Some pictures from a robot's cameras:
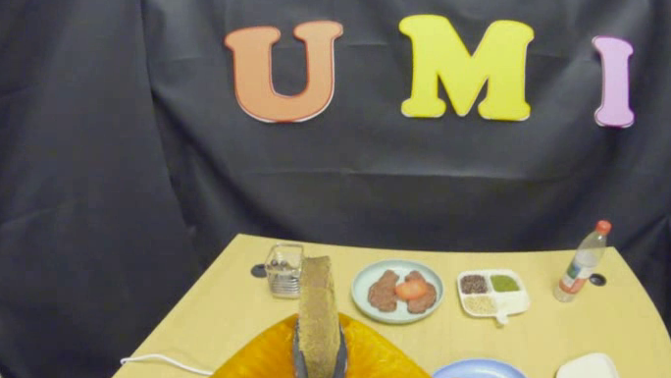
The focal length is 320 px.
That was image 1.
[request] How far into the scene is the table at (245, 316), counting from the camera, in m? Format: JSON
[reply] {"estimate_m": 0.599}
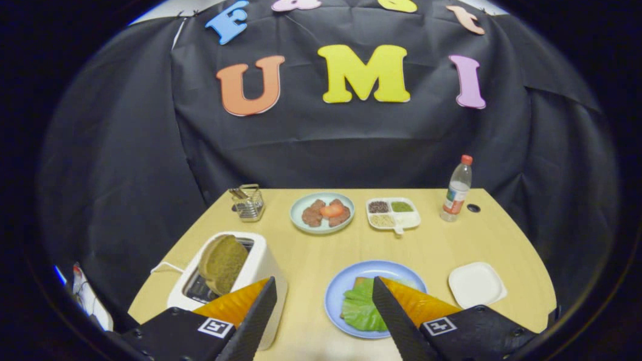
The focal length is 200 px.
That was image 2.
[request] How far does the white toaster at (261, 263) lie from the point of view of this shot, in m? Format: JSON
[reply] {"estimate_m": 0.258}
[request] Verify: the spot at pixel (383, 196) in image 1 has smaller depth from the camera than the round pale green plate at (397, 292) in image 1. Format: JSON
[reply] {"estimate": false}
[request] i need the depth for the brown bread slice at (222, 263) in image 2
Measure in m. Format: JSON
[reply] {"estimate_m": 0.215}
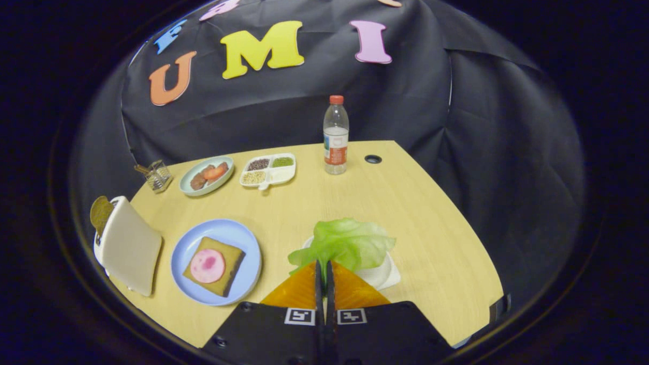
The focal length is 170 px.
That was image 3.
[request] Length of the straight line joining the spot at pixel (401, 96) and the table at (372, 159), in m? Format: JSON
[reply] {"estimate_m": 0.443}
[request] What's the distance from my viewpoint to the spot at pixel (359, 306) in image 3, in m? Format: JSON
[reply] {"estimate_m": 0.069}
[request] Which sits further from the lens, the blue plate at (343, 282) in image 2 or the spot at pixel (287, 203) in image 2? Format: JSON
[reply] {"estimate": "spot at pixel (287, 203) in image 2"}
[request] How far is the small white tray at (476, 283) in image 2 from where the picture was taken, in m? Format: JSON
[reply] {"estimate_m": 0.266}
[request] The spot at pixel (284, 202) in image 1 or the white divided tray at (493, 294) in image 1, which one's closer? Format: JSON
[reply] {"estimate": "white divided tray at (493, 294) in image 1"}
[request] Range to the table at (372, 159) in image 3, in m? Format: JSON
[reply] {"estimate_m": 0.550}
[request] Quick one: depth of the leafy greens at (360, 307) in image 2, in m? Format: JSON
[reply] {"estimate_m": 0.270}
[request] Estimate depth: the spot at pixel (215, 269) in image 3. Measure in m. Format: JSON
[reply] {"estimate_m": 0.206}
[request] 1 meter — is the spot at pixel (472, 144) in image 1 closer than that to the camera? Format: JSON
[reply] {"estimate": true}
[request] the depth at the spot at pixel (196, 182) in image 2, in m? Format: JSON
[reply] {"estimate_m": 0.910}
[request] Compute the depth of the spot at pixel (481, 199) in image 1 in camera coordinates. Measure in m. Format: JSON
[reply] {"estimate_m": 0.841}
